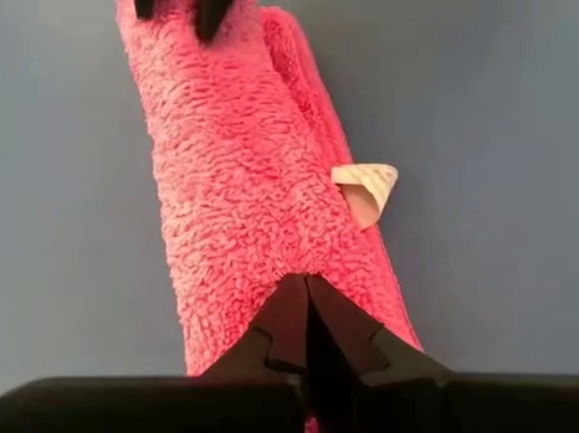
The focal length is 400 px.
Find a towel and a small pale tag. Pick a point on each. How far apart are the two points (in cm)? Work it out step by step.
Towel: pixel (244, 128), depth ≈ 11.4 cm
Small pale tag: pixel (365, 180), depth ≈ 11.2 cm
Offset in the image plane ≈ 3.7 cm
Depth offset = 11.4 - 11.2 = 0.2 cm
Distance = √(offset in the image plane² + depth offset²) = √(3.7² + 0.2²) = 3.7 cm
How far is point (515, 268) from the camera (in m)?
0.102
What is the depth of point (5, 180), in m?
0.171
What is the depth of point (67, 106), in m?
0.176
